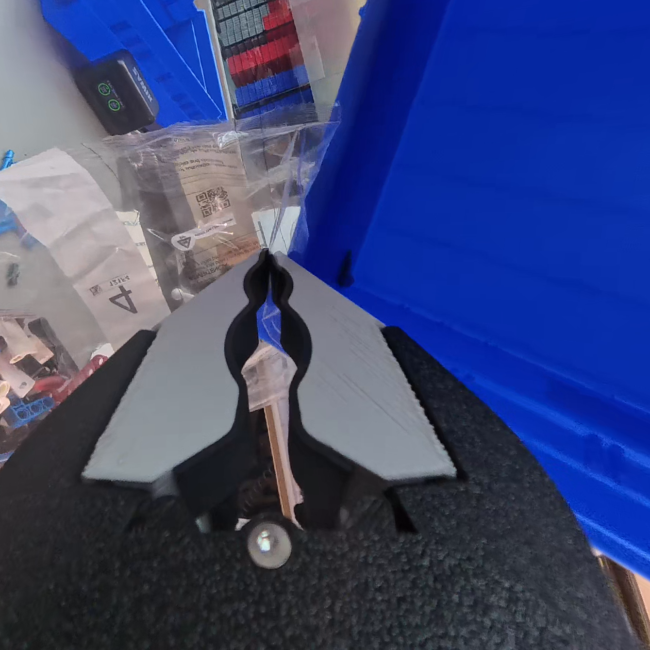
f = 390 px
Please estimate how far the surface at (643, 126) lies from the surface at (353, 107). Round it. Use a full sentence. -> The Euclidean distance from the surface at (643, 126) to the surface at (353, 107) measures 12cm.
What's the 3D distance the surface at (567, 223) to the surface at (376, 644)? Round it. Use a full sentence. -> Taking depth into account, the surface at (567, 223) and the surface at (376, 644) are 19cm apart.
Let me know the depth of the surface at (567, 223). Round it. Use a full sentence. -> Along the camera's viewing axis, the surface at (567, 223) is 19cm out.
Would you say the surface at (376, 644) sits under 2.6cm away from the camera? Write 1 for yes and 0 for no. -> 0
